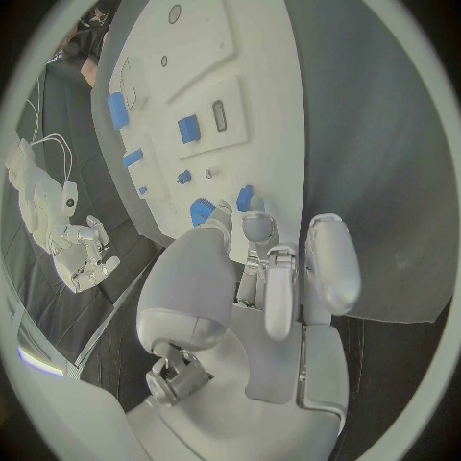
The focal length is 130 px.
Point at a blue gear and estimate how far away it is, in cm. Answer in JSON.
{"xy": [201, 210], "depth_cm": 19.1}
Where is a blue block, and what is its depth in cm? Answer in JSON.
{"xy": [189, 130], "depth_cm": 11.6}
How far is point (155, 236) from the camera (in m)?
0.458
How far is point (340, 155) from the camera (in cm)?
8.3
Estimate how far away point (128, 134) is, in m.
0.206
